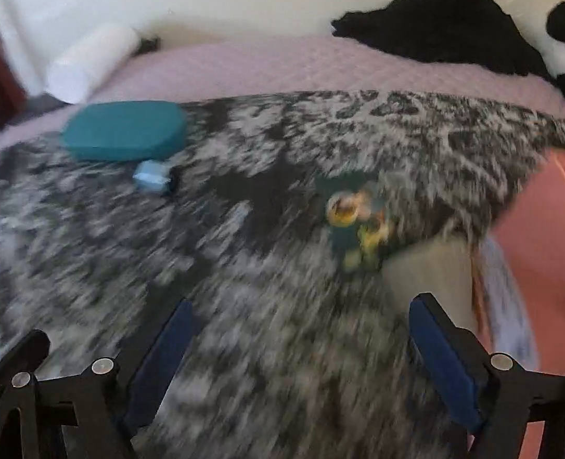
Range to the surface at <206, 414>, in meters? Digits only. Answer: 0.174
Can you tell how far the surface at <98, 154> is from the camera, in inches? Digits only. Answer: 11.1
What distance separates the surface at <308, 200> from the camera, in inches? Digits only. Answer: 10.0
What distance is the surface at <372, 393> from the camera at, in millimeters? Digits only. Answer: 174
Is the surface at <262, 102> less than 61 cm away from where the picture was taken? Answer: yes
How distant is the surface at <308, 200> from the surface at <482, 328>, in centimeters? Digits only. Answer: 15.9
